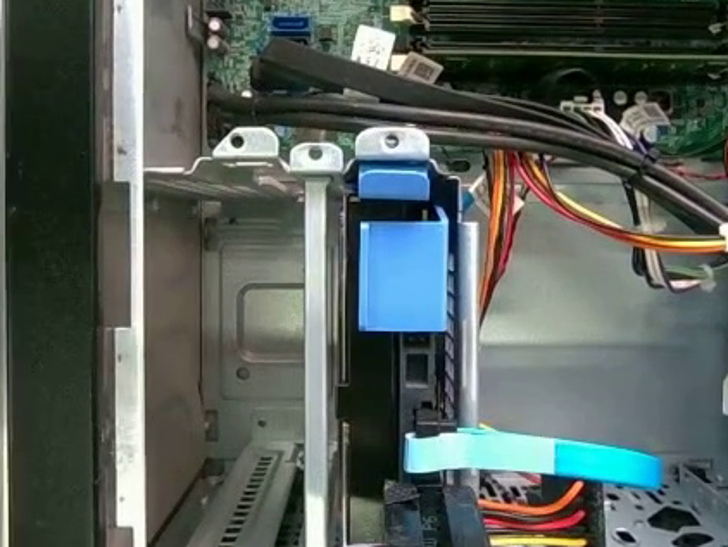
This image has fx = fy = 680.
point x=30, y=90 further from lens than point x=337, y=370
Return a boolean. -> False
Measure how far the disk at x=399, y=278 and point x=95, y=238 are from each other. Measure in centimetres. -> 7 cm.
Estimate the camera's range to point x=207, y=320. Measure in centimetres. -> 32 cm.
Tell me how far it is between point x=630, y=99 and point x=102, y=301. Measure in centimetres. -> 24 cm.
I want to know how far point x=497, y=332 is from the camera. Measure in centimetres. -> 32 cm.
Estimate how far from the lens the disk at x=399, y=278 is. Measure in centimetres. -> 16 cm.
